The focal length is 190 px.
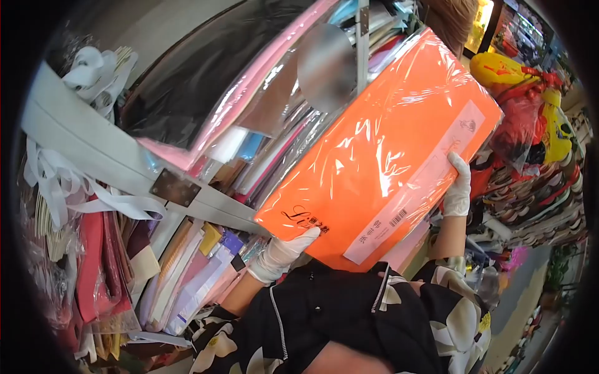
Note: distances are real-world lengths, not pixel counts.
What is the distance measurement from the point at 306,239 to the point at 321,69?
47.2 centimetres

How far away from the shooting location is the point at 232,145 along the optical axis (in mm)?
203

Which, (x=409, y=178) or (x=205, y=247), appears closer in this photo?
(x=409, y=178)

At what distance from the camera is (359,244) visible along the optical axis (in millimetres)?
366

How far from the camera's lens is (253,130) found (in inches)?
8.38

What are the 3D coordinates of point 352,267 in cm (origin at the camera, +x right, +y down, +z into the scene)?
(10.0, 17.4, 37.8)

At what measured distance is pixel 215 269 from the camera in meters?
0.46

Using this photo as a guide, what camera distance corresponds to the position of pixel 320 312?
21.2cm

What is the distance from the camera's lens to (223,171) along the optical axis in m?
0.46

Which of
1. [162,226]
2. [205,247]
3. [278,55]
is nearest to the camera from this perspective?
[278,55]

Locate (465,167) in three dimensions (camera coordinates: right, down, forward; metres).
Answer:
(0.328, -0.041, 0.291)

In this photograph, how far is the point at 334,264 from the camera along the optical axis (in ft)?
1.19

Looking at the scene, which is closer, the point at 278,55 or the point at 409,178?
the point at 278,55

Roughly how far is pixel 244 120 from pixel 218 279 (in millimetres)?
455

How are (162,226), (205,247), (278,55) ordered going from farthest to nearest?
1. (205,247)
2. (162,226)
3. (278,55)

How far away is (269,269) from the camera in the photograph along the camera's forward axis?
0.34 meters

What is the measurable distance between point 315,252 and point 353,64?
0.54 meters

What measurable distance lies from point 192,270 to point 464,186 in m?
0.68

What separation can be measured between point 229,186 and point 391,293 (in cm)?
44.4

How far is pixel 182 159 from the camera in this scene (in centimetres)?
15.9

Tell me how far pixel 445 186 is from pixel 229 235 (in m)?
0.55

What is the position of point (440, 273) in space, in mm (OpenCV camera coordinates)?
(244, 156, 257)
